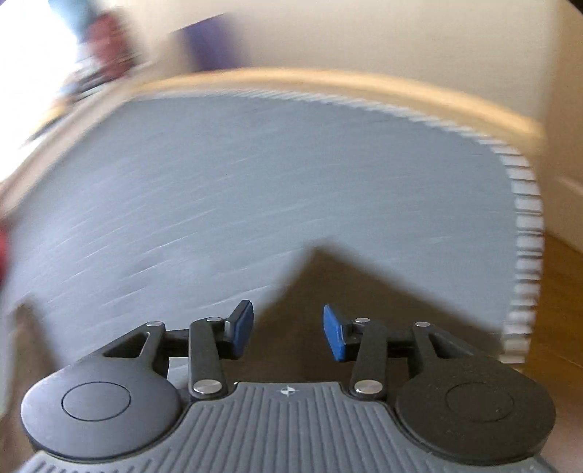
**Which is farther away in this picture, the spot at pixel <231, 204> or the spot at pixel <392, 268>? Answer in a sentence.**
The farther one is the spot at pixel <231, 204>.

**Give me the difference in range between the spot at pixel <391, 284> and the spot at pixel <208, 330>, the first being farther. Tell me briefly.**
About 6.6 in further away.

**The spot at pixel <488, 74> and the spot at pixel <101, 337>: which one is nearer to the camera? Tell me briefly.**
The spot at pixel <101, 337>, it seems.

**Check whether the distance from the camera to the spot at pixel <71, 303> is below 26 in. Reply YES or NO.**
YES

